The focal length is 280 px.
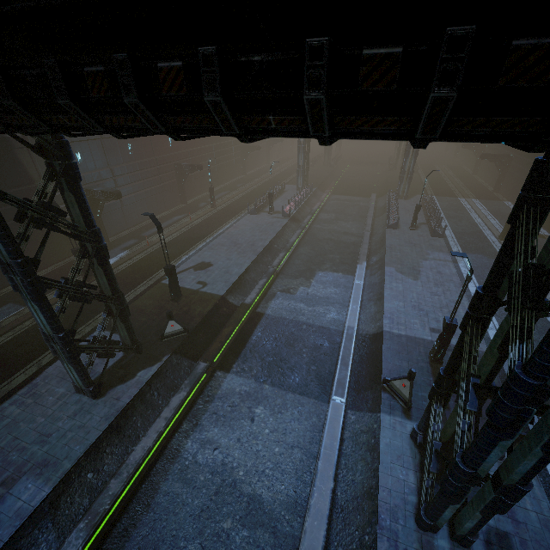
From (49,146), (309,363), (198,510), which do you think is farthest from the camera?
(309,363)

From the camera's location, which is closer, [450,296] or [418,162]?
[450,296]

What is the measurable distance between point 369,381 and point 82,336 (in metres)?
15.2

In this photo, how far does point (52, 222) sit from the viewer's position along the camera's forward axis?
29.3 ft

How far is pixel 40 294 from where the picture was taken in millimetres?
8867

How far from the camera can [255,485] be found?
9.92m

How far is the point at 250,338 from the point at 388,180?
1594 inches

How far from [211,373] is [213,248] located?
41.0ft

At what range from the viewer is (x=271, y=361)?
48.4 feet

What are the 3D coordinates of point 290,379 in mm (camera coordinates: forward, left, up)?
(13773, -753, -5230)

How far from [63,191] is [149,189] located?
71.3 ft

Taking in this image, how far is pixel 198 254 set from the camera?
23047mm

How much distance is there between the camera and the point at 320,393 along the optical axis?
13102mm

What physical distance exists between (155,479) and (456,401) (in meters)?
10.5

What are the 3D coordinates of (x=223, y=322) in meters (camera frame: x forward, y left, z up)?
(17.11, 3.18, -2.97)

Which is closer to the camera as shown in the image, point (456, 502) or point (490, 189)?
point (456, 502)

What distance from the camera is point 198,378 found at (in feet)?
42.6

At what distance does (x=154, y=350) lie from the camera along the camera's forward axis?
14047mm

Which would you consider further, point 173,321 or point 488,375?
point 173,321

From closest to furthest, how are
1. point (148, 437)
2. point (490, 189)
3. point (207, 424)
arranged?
point (148, 437), point (207, 424), point (490, 189)

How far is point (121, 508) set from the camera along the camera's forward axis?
364 inches

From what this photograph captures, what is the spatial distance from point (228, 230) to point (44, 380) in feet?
60.7

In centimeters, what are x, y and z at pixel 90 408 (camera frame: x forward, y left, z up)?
(1135, 761, -552)
